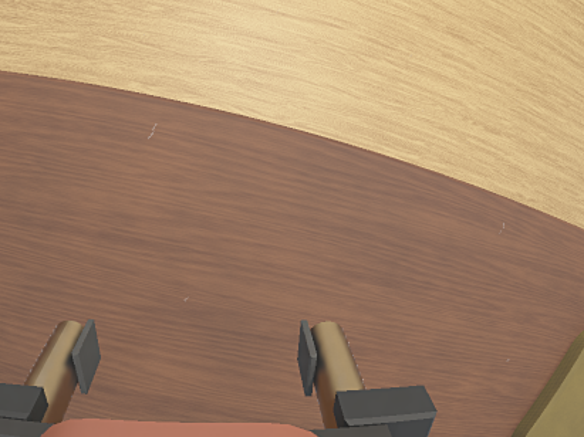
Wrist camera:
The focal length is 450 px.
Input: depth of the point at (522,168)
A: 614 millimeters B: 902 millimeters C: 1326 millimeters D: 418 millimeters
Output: C
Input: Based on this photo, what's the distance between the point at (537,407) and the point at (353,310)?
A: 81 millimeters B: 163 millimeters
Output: B
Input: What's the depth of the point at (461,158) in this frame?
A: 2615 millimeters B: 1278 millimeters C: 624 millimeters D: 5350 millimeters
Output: B
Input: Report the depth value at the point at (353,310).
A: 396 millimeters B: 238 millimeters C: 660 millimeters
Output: B
